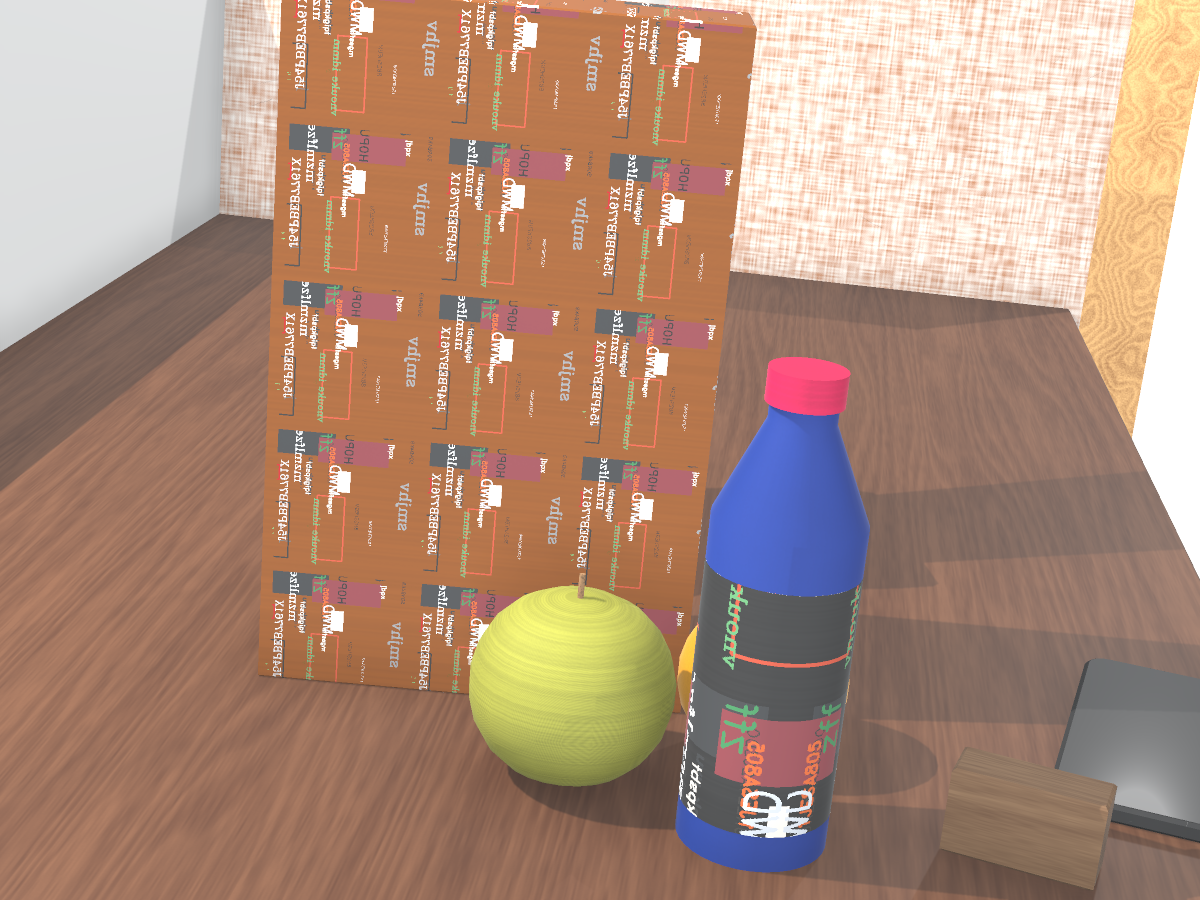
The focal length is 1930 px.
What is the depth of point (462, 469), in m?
0.823
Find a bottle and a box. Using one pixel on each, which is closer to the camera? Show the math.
Bottle: pixel (775, 633), depth ~ 70.4 cm
Box: pixel (491, 319), depth ~ 80.2 cm
Depths: 70.4 < 80.2
Closer to the camera: bottle
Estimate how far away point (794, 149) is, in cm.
166.3
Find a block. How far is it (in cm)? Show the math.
Location: (1028, 817)
Opposite edges: (948, 797), (1106, 838)
Size in the image = sqrt((1106 - 948)**2 + (838 - 797)**2) = 163 px
Real size ~ 6.1 cm
Distance from the camera = focal length * real size / size in the image = 1930 * 6.1 / 163 = 72.2 cm
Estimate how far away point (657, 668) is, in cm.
76.4
